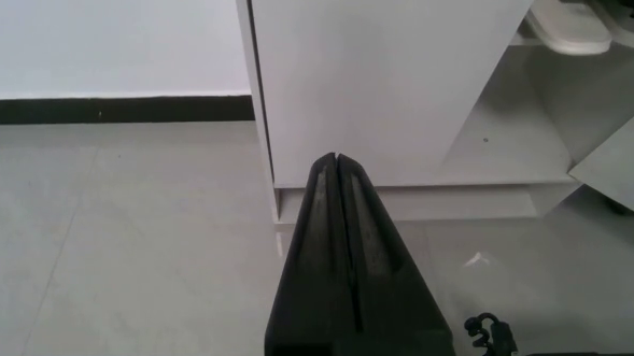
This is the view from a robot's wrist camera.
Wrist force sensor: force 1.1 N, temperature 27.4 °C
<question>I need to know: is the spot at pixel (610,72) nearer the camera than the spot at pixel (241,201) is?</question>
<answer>Yes.</answer>
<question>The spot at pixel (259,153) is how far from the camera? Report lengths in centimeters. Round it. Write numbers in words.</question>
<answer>Sixty-three centimetres.</answer>
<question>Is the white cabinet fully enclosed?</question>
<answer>No, partly open</answer>
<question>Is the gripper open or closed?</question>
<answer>The gripper is closed, with its fingertips together.</answer>
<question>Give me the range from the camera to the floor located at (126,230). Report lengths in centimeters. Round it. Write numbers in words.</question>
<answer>Fifty-four centimetres.</answer>
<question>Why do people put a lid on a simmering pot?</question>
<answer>A lid keeps heat and steam in, so the food cooks faster.</answer>
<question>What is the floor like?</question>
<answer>The floor is pale, smooth and slightly shiny.</answer>
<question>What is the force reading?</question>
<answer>1.1 N</answer>
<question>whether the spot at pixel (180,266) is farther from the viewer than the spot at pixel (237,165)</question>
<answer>No.</answer>
